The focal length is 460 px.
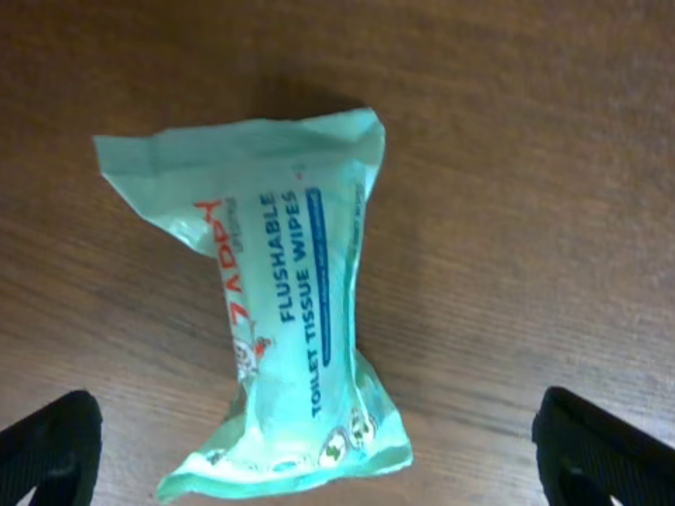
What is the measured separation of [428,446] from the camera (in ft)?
0.575

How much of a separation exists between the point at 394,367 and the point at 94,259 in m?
0.118

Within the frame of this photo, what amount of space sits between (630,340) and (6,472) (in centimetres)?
18.4

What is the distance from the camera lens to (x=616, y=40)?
148 mm

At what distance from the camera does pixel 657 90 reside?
0.493ft

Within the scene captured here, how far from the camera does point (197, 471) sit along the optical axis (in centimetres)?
13.1

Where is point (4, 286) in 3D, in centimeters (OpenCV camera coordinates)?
(-12.6, 1.3, 17.1)

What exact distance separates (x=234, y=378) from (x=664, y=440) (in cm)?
16.5

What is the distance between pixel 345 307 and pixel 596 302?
99 mm

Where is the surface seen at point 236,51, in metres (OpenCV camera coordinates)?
(-0.034, -0.068, 0.153)

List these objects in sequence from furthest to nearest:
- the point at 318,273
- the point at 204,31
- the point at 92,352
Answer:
1. the point at 92,352
2. the point at 204,31
3. the point at 318,273

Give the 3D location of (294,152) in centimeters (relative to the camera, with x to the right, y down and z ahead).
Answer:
(-1.1, -2.6, 11.9)

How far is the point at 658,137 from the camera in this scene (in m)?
0.153

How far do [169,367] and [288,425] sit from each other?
0.073m

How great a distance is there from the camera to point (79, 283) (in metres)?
0.169

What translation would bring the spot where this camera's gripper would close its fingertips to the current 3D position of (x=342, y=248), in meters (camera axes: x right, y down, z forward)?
(0.003, -0.035, 0.024)

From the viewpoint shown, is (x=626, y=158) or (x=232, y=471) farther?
(x=626, y=158)

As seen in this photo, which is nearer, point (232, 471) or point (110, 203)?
point (232, 471)

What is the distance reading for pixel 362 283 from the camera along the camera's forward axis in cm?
16.5

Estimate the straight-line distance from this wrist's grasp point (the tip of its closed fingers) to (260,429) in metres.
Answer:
0.034

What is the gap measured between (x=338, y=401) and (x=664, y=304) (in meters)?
0.124

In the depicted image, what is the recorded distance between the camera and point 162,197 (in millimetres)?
117

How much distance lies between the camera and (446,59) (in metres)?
0.151

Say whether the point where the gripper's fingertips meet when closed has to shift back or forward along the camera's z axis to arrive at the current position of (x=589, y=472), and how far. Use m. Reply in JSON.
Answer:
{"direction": "back", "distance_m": 0.017}

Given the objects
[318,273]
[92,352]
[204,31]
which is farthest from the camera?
[92,352]

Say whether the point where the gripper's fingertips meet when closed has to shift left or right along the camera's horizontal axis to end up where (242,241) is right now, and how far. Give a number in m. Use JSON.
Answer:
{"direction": "left", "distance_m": 0.021}
